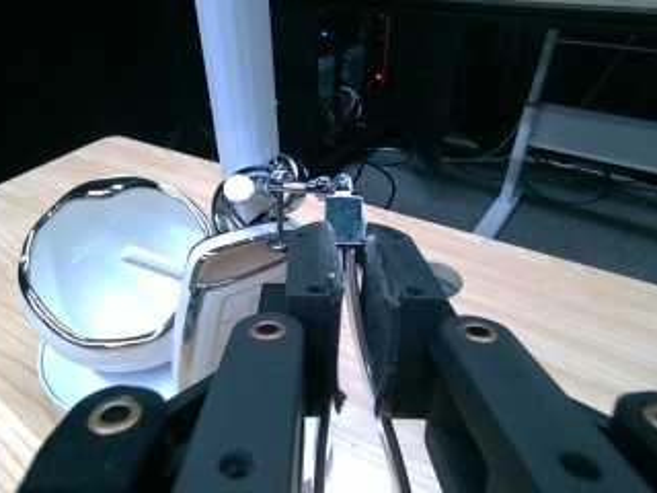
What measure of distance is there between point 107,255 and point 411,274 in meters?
0.305

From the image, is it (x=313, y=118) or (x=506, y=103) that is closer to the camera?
(x=313, y=118)

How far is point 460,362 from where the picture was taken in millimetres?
66

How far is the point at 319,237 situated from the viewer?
0.099 metres

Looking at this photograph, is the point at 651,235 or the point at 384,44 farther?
the point at 384,44

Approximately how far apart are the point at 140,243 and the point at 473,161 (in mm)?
1873

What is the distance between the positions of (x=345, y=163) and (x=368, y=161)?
0.140 meters

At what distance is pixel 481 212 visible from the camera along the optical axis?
1698 mm

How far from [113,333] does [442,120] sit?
5.182 feet

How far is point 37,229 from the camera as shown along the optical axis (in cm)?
28.8

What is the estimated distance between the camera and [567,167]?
191.7 centimetres

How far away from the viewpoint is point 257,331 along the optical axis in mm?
73

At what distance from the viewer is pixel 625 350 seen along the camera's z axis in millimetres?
336

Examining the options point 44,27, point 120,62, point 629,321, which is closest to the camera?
point 629,321

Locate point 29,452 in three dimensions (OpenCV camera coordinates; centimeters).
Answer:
(-19.1, 13.2, 27.5)

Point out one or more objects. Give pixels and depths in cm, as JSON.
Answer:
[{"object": "bowl", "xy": [95, 268], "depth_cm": 32.5}, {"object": "pole", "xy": [241, 83], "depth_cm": 13.3}]

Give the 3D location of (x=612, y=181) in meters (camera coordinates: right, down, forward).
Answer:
(1.145, -0.261, 1.840)

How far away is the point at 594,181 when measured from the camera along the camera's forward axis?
1.866 m
